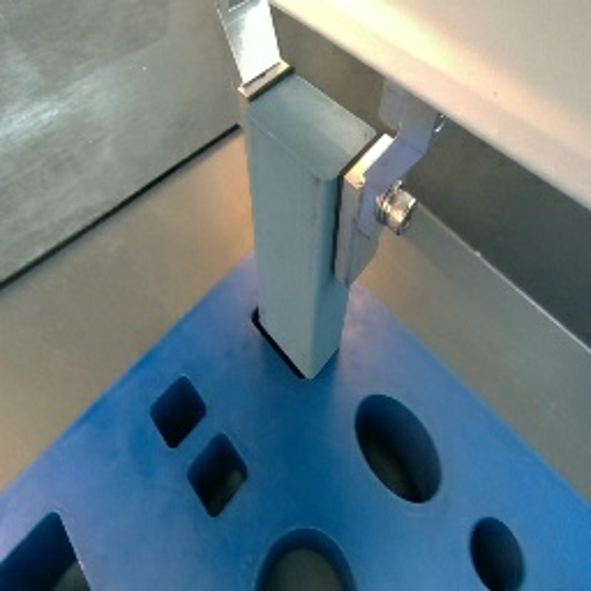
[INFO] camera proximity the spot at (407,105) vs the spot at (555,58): spot at (555,58)
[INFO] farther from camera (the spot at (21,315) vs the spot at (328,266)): spot at (21,315)
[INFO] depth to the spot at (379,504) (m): 0.159
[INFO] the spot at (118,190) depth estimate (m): 0.310
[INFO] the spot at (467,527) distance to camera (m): 0.154
